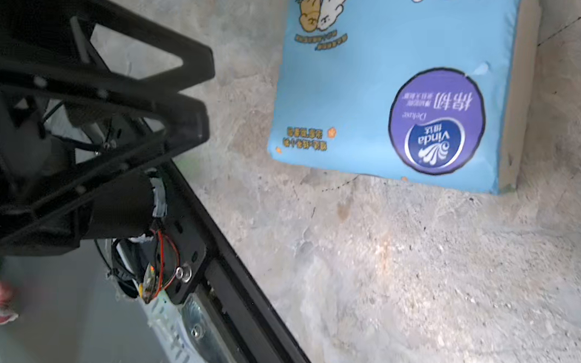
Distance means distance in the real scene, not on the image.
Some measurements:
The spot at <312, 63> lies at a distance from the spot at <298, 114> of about 2.8 centimeters.
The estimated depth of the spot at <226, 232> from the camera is 33.9 centimeters.
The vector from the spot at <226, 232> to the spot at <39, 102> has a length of 20.3 centimeters.
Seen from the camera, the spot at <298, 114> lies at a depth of 21.7 centimeters.
